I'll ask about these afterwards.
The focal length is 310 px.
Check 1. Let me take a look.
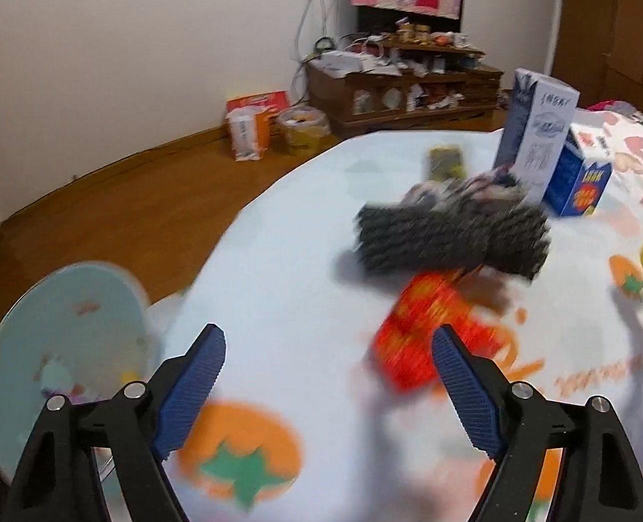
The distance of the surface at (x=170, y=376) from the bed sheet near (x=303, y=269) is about one hundred thirty-seven millimetres.
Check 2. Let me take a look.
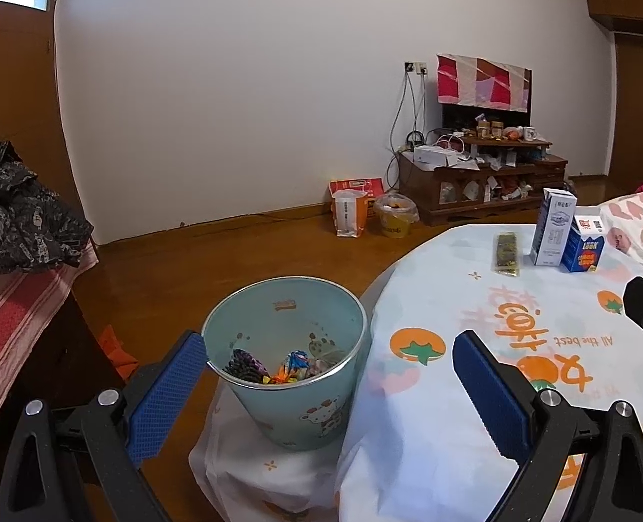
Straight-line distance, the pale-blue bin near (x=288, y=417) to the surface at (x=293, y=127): one thousand eight hundred eighty-eight millimetres.
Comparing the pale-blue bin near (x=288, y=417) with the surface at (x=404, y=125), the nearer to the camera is the pale-blue bin near (x=288, y=417).
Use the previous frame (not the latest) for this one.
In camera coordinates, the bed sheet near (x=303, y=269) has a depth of two hundred eight millimetres.
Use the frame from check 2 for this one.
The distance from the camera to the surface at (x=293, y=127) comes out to one thousand nine hundred three millimetres.
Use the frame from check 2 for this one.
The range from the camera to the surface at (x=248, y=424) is four hundred eighty-five millimetres.
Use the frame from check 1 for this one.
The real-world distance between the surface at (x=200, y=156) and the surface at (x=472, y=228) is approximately one thousand seven hundred eighty-four millimetres.
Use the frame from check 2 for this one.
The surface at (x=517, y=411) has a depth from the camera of sixty-one millimetres.
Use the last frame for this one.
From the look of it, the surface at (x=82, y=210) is one thousand seven hundred fifty-two millimetres from the camera.
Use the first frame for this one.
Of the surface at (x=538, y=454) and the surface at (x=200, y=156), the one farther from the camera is the surface at (x=200, y=156).
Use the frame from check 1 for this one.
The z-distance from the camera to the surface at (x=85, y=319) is two hundred sixty-three millimetres.
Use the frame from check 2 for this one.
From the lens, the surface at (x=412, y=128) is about two thousand thirty-three millimetres away.
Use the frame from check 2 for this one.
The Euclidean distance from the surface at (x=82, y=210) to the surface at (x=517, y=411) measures two thousand five hundred fifteen millimetres.
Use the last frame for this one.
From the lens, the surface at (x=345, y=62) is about one thousand seven hundred thirty millimetres away.
